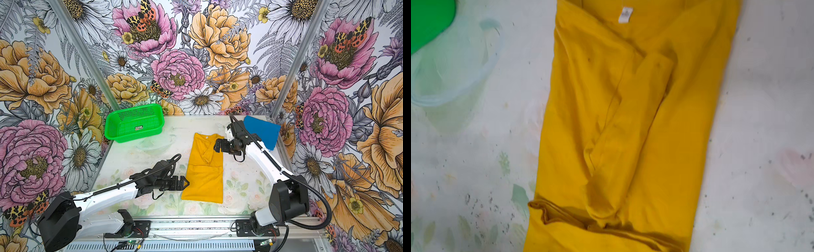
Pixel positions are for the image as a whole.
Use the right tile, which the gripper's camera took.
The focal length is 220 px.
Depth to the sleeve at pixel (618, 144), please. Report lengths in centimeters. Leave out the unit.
24.3

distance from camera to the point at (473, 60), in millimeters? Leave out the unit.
397

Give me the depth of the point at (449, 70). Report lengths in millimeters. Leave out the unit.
423

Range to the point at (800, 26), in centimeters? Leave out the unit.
20.3

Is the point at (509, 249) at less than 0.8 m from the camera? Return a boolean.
True

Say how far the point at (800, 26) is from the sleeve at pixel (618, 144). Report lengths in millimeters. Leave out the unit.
191

